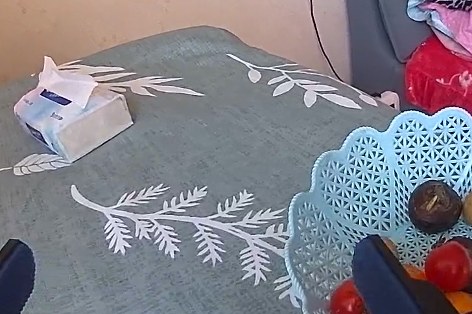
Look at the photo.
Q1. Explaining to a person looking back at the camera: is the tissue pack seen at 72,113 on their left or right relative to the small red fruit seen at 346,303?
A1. Right

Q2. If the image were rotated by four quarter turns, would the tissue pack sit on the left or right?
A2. Left

